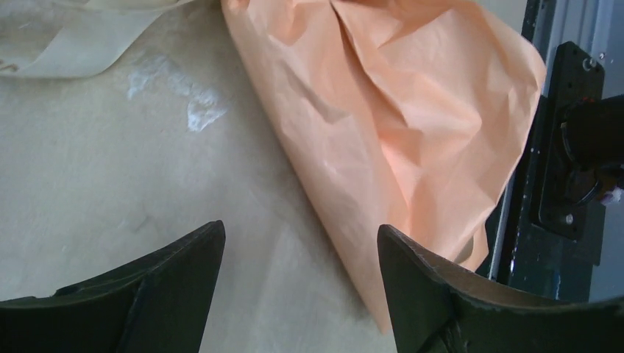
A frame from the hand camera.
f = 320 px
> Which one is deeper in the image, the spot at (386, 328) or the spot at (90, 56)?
The spot at (386, 328)
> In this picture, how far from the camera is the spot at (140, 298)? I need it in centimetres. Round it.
7cm
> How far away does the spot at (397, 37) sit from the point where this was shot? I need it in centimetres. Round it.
19cm
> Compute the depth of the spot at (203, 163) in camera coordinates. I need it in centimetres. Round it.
19cm
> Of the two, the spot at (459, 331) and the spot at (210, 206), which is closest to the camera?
The spot at (459, 331)
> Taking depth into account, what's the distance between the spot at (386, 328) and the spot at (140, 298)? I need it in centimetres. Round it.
18cm
